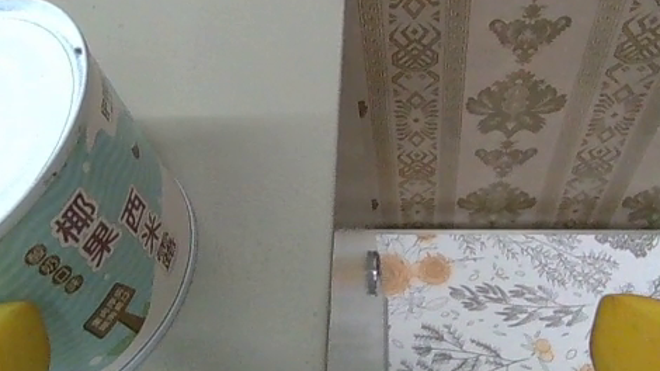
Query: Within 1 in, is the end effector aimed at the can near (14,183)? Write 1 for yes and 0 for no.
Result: 0
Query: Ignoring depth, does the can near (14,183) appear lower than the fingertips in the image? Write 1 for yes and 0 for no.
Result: 0
